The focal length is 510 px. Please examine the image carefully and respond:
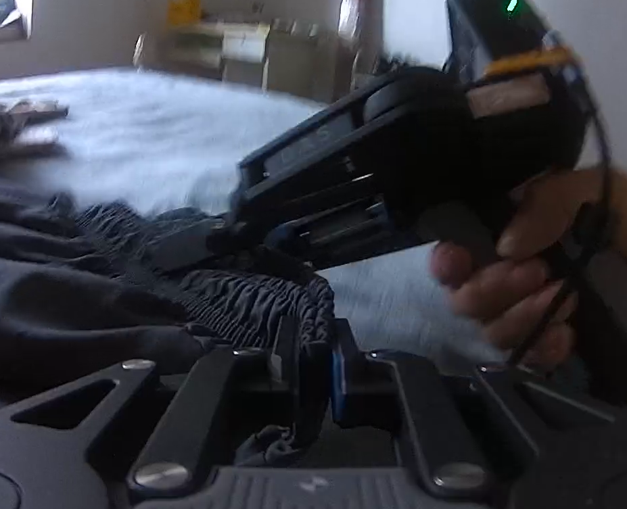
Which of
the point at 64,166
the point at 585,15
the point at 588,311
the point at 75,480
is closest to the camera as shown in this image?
the point at 75,480

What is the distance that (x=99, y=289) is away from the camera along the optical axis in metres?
0.235

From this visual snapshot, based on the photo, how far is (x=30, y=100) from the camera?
0.869 m

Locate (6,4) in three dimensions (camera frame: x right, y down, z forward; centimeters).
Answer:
(-157.5, -124.2, 199.6)

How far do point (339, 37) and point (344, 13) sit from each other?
11.7 cm

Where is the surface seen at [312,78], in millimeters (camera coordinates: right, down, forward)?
(-3, -764, 2106)

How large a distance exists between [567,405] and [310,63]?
7.117 feet

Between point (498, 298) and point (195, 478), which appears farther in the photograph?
point (498, 298)

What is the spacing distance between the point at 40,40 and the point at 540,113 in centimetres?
241.9

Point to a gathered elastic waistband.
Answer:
(246, 301)

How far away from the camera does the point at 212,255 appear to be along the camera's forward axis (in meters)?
0.226

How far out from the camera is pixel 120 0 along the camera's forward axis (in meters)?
2.118

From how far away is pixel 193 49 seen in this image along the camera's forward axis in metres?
2.190

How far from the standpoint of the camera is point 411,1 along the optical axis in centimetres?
189.2

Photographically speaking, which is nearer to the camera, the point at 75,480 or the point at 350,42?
the point at 75,480

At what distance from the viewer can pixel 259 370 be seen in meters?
0.101

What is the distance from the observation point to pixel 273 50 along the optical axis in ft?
6.348

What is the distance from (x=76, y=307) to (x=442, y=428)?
205mm
